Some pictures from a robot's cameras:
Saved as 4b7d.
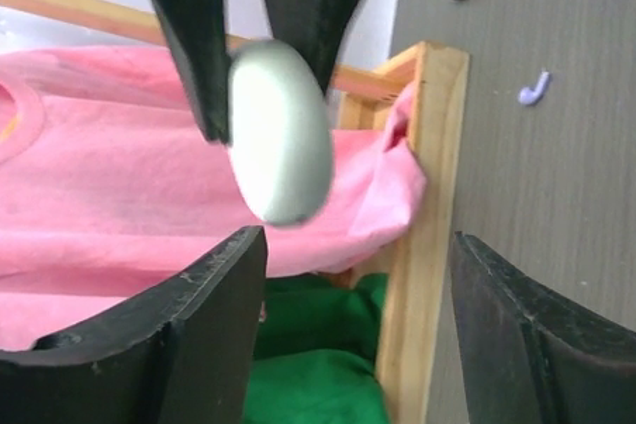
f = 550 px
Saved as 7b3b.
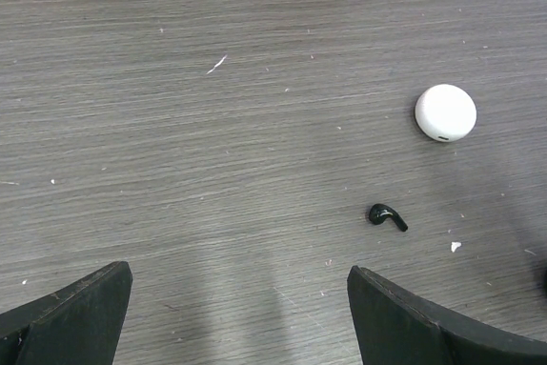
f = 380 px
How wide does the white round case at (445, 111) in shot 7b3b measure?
5 cm
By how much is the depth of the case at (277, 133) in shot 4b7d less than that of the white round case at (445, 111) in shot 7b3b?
18 cm
